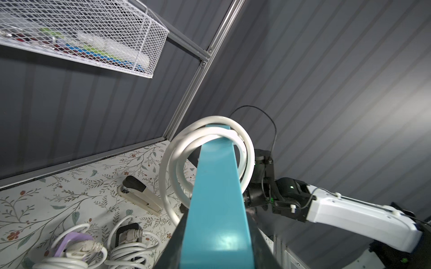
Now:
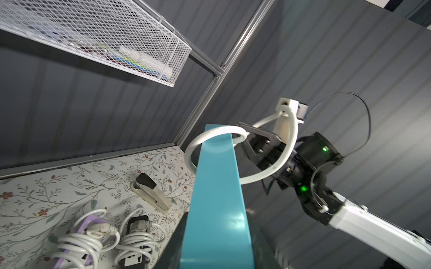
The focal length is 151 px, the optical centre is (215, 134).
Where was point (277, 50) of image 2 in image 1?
[267, 29]
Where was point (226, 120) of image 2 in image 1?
[216, 109]
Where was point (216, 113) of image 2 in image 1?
[206, 101]
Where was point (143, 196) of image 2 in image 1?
[133, 200]
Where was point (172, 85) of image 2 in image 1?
[151, 75]
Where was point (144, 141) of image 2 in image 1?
[129, 139]
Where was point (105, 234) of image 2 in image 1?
[89, 252]
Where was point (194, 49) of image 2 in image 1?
[175, 31]
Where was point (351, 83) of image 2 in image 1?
[346, 60]
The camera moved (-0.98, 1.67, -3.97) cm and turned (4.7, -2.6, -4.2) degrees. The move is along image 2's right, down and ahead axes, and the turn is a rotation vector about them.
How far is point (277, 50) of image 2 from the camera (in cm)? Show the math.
In image 1: (267, 29)
Lens distortion: small, but non-square pixels can throw off triangulation
Estimated depth: about 66.5 cm
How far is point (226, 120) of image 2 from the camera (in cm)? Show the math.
In image 1: (216, 109)
Lens distortion: small
With the camera's turn undone = (216, 109) rotated by (-4.7, 2.6, 4.2) degrees = (224, 122)
Shift in x = 224 - 226 = -2 px, too small to triangulate
Estimated depth: about 78.1 cm
